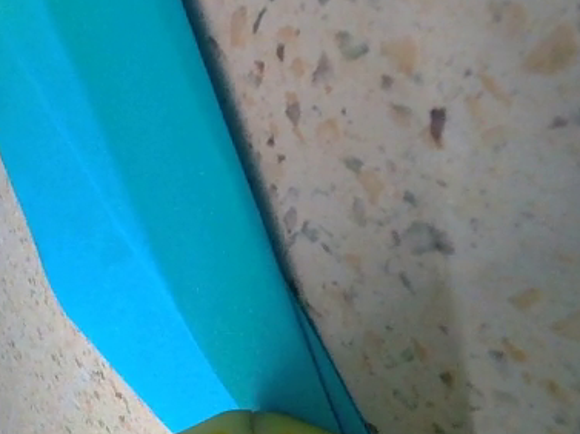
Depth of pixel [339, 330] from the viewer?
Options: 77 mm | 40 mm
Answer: 77 mm
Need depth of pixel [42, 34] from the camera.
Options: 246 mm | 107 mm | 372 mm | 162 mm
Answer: 107 mm
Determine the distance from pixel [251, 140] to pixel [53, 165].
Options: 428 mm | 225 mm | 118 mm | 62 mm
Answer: 62 mm
